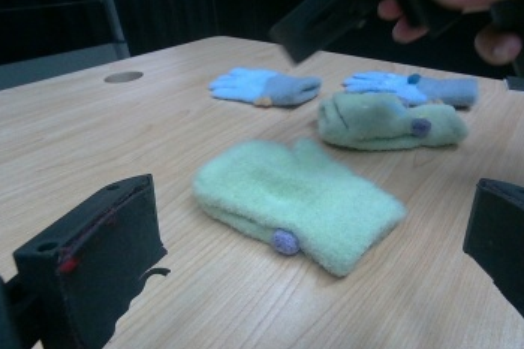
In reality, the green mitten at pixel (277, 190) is 104mm wide.
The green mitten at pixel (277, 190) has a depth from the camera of 189mm.
